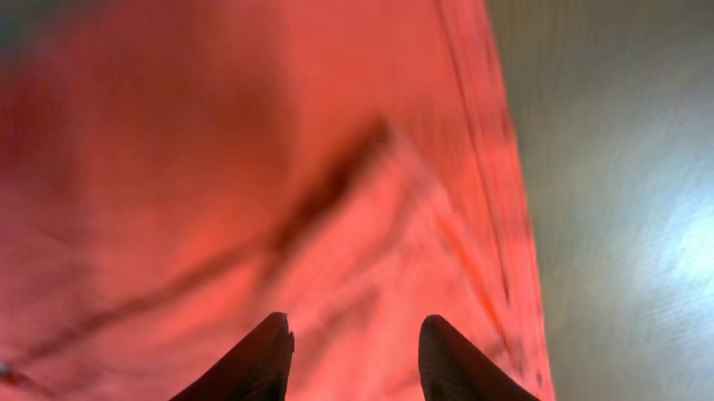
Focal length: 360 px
Prompt: i need the depth for point (37, 127)
(A) 27.7 cm
(B) 41.3 cm
(C) 18.6 cm
Response: A

Prompt: i need the depth for point (253, 323)
(A) 26.5 cm
(B) 51.0 cm
(C) 13.8 cm
Response: A

Prompt: which is deeper point (576, 133) or point (327, 165)
(A) point (576, 133)
(B) point (327, 165)
Response: B

Prompt: Pick the farther one: point (560, 374) or point (687, 120).
(A) point (687, 120)
(B) point (560, 374)
Response: B

Prompt: Point (523, 373): more than 10 cm from the lens or not?
(A) Yes
(B) No
Response: A

Prompt: Checking: how far is point (523, 373) from point (576, 133)?
(A) 7.3 cm
(B) 28.2 cm
(C) 14.4 cm
(D) 3.7 cm
Response: C

